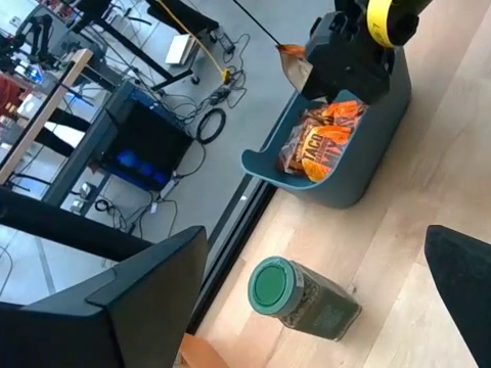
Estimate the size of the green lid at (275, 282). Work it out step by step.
Actual size ≈ 4.3 cm
Edge pixels: (275, 257), (275, 315)
Size in the image = 315 - 257 = 58 px
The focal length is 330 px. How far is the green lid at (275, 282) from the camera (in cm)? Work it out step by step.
Depth = focal length × actual size / size in the image = 330 × 4.3 / 58 = 24.5 cm
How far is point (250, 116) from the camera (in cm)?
220.4
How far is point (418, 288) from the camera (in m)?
0.291
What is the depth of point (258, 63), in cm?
246.7
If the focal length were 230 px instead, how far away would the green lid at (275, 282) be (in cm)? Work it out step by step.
Depth = focal length × actual size / size in the image = 230 × 4.3 / 58 = 17.1 cm
